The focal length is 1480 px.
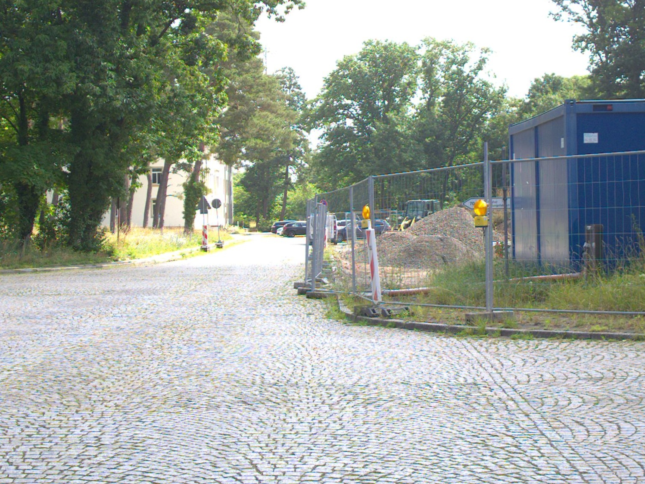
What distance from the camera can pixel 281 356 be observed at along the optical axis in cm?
1553

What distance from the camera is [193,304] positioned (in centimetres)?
2583

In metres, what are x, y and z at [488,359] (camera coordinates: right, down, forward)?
(1.70, 1.19, 15.11)

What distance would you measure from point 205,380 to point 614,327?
5.48 metres

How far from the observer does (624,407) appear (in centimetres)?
1154

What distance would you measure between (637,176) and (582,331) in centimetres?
575

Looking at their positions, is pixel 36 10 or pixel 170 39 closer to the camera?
pixel 36 10

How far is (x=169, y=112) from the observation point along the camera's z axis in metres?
55.1

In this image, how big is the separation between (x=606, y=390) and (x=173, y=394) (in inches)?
144

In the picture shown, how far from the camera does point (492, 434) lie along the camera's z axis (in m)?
10.3

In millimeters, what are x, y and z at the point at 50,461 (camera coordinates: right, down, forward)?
(-1686, 1350, 9116)

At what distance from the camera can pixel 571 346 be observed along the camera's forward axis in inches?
625

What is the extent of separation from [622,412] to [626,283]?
26.3 ft

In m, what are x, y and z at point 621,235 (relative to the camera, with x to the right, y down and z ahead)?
(4.45, -0.09, 22.05)

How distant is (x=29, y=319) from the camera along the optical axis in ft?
74.5

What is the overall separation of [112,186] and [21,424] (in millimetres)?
45870

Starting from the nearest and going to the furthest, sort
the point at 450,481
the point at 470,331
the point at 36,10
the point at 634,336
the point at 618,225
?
1. the point at 450,481
2. the point at 634,336
3. the point at 470,331
4. the point at 618,225
5. the point at 36,10

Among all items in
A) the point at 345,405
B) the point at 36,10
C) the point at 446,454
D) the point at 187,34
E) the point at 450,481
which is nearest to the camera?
the point at 450,481

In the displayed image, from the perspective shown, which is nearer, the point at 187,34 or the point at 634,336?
the point at 634,336

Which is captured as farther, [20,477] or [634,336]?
[634,336]

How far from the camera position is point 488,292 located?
2192cm

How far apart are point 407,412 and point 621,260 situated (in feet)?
37.3

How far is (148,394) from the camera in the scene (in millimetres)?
12298
